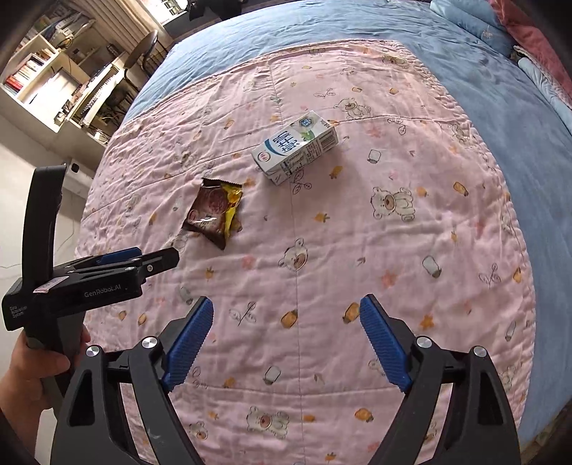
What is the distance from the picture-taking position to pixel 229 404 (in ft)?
0.73

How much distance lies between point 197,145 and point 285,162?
0.708 feet

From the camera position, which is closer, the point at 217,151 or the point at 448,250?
the point at 448,250

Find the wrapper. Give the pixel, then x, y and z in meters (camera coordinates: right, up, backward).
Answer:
(216, 213), at (-0.095, 0.038, -0.298)

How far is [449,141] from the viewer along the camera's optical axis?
237mm

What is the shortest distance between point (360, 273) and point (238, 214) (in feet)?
0.59

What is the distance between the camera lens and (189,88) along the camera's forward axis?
47.6 cm

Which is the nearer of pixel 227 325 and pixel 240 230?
pixel 227 325

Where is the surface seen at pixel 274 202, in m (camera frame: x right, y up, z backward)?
(-0.014, 0.051, -0.291)

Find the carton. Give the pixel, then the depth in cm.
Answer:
(295, 147), 26.3 cm

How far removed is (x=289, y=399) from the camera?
8.30 inches

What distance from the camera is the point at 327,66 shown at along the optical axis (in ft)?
1.15

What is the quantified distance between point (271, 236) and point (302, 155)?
11.3 centimetres

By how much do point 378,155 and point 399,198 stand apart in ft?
0.23

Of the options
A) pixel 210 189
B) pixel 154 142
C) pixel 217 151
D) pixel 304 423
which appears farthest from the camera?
pixel 154 142

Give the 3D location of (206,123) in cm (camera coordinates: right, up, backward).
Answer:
(-16.0, 24.0, -38.3)

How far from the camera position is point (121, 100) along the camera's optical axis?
115.9 cm

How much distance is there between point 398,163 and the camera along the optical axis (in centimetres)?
25.2

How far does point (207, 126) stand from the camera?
38.3 centimetres
